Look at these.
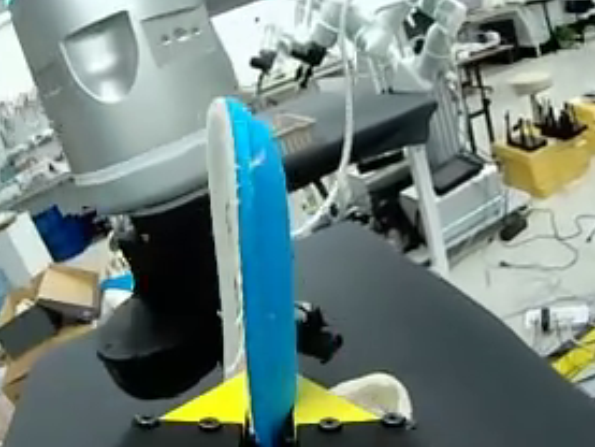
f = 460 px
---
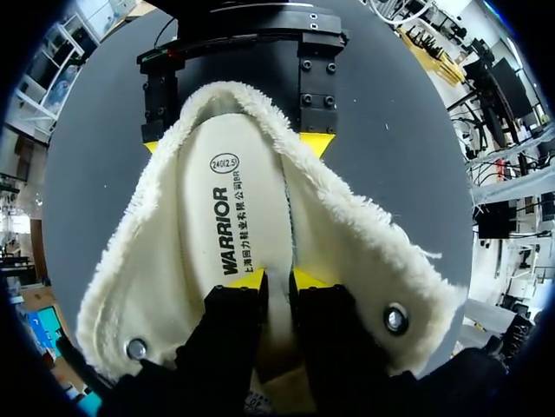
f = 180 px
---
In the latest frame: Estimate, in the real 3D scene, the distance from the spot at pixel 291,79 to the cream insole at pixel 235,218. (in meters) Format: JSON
{"answer_m": 0.13}
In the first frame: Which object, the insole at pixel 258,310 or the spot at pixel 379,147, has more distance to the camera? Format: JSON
{"answer": "spot at pixel 379,147"}
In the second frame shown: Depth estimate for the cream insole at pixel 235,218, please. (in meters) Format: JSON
{"answer_m": 0.10}
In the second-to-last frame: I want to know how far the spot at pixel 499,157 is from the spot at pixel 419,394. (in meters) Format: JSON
{"answer_m": 2.19}
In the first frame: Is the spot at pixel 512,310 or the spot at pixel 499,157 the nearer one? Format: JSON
{"answer": "spot at pixel 512,310"}
